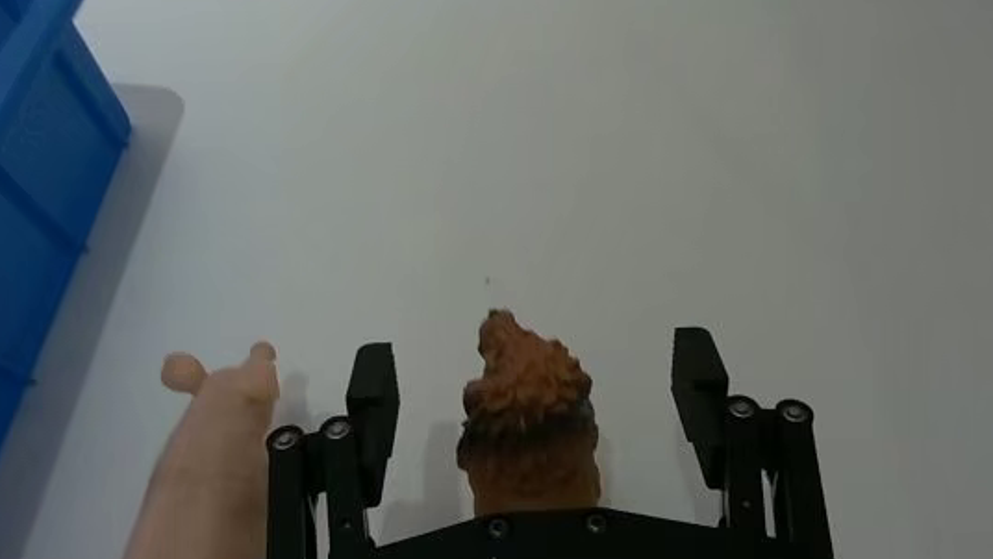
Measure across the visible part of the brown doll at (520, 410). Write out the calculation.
Physical span ~ 2.6 cm
Edges: (467, 413), (591, 408)
Span in the image = sqrt((591 - 467)**2 + (413 - 408)**2) = 124 px
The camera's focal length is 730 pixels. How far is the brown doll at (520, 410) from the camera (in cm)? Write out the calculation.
Depth = focal length * physical span / span in the image = 730 * 2.6 / 124 = 15.3 cm
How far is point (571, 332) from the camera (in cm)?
24.2
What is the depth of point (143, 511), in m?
0.167
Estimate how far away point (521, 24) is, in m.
0.324
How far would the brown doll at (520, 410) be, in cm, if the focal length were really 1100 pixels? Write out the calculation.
Depth = focal length * physical span / span in the image = 1100 * 2.6 / 124 = 23.1 cm
